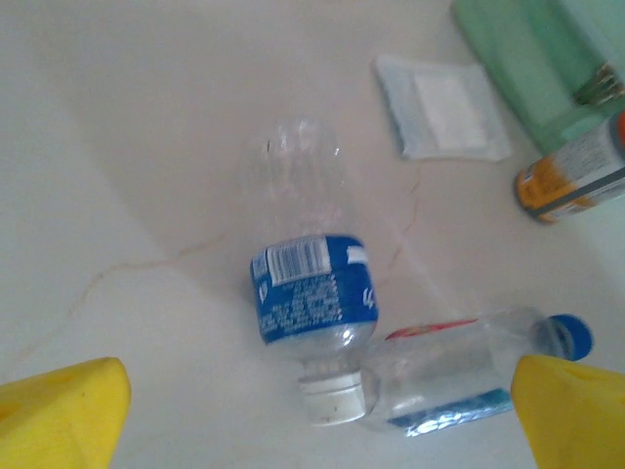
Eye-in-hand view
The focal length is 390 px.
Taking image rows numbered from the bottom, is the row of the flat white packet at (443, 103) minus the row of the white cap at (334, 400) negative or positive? positive
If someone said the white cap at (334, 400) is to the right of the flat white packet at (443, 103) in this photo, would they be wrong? yes
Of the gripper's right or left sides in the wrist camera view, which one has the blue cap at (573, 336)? right
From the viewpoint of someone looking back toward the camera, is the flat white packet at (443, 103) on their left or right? left
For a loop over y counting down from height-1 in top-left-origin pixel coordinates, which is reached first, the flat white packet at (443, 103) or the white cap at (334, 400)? the white cap
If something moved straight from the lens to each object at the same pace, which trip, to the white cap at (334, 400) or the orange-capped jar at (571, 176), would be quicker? the white cap
